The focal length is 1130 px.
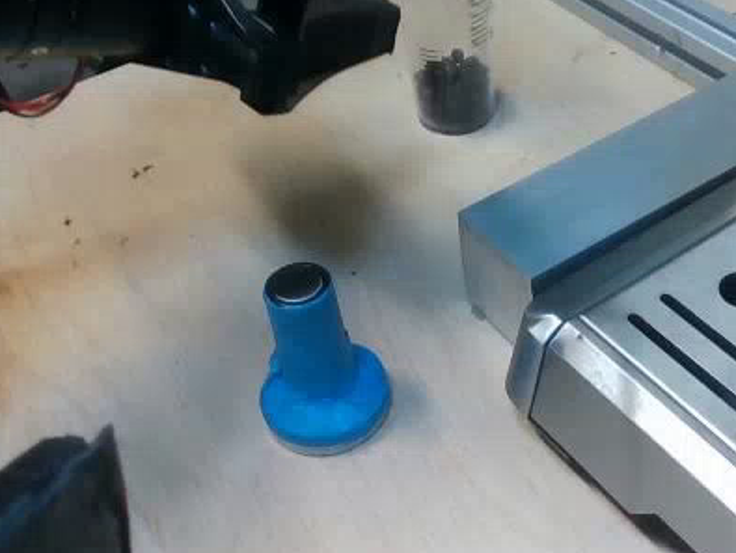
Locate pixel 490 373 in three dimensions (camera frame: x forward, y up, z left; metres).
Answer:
(0.464, -0.040, -0.050)

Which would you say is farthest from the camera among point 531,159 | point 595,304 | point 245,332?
point 531,159

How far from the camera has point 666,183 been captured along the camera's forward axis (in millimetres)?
455

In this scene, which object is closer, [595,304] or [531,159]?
[595,304]

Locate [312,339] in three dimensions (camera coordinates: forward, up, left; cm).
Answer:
(42.0, -2.3, 2.0)

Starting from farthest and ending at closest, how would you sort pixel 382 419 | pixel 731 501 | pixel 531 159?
pixel 531 159, pixel 382 419, pixel 731 501

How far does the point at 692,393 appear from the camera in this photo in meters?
0.370

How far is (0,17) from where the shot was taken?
0.379 m

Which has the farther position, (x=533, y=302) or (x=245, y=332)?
(x=245, y=332)

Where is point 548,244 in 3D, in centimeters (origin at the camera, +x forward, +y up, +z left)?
(43.8, 1.2, -7.0)

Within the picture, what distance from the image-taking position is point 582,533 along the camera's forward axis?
40.4 cm

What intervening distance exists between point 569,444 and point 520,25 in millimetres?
319

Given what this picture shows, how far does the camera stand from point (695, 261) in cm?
41.4

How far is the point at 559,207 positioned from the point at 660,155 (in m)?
0.053

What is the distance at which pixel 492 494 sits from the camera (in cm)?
42.1

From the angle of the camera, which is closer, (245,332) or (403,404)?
(403,404)

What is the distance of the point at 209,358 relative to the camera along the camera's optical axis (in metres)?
0.493

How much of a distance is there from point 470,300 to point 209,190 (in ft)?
0.521

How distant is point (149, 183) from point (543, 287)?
0.240 m

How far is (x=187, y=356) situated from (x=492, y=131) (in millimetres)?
197

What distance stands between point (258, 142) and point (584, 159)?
19.7 cm

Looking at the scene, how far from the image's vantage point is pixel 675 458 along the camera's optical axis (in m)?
0.359

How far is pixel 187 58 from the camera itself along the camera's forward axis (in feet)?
1.396
